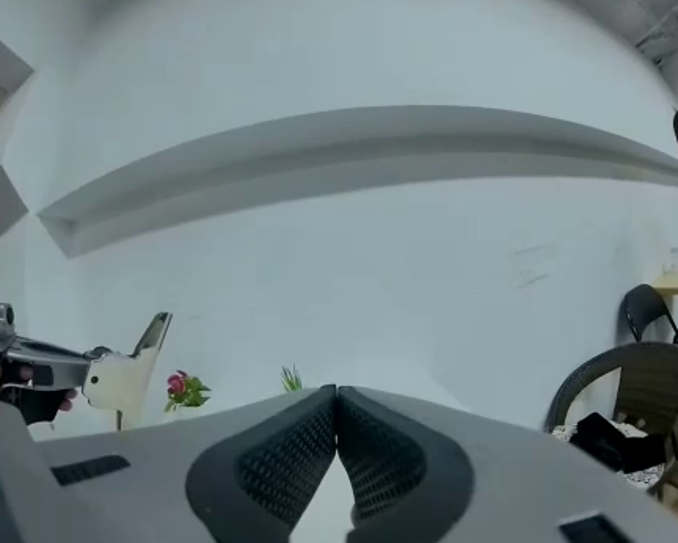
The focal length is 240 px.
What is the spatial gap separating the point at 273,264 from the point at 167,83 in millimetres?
675

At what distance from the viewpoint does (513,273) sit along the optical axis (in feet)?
2.271

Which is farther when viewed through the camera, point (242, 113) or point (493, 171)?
point (493, 171)

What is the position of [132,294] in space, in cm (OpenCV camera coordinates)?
(-66.1, 7.7, 61.8)

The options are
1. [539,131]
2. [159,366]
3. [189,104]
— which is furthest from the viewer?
[539,131]

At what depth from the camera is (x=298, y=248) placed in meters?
0.657

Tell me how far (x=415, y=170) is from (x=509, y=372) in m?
0.741

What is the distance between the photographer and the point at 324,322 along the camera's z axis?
0.648 metres

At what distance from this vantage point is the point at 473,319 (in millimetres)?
673

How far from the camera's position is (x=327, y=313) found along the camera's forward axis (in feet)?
2.132

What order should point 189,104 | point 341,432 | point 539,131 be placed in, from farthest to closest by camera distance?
1. point 539,131
2. point 189,104
3. point 341,432

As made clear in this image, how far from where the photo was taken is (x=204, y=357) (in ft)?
2.037

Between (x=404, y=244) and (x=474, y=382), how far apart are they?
496 millimetres

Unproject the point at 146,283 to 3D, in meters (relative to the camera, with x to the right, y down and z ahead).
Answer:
(-0.601, 0.040, 0.623)

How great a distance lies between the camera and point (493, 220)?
0.700 metres

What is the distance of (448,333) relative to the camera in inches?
26.23

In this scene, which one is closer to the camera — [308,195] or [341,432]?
[341,432]

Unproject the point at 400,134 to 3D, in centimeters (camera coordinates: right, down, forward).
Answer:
(19.5, -43.0, 66.9)

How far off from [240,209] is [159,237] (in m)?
0.286

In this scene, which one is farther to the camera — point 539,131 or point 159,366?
point 539,131

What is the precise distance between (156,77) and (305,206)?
2.237 ft

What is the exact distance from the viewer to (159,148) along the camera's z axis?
49.8cm

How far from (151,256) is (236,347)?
1.298 ft
